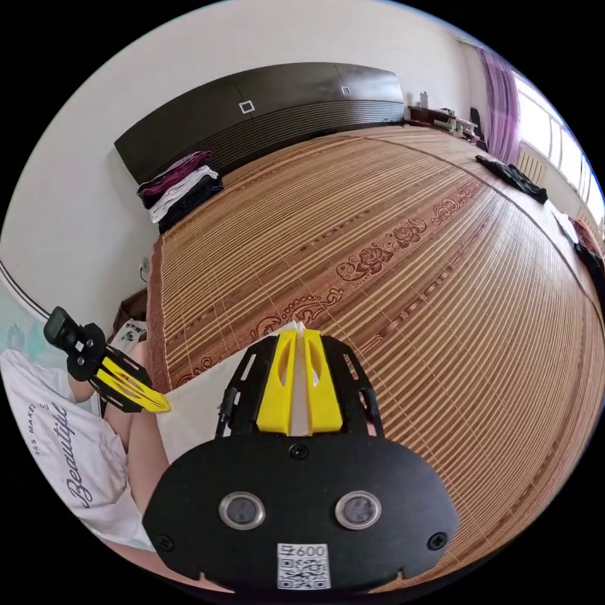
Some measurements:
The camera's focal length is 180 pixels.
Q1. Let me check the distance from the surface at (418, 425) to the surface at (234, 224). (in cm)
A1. 62.9 centimeters

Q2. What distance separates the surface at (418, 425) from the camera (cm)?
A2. 17.6 centimeters

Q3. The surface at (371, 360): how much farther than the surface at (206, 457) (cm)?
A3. 19.6 centimeters

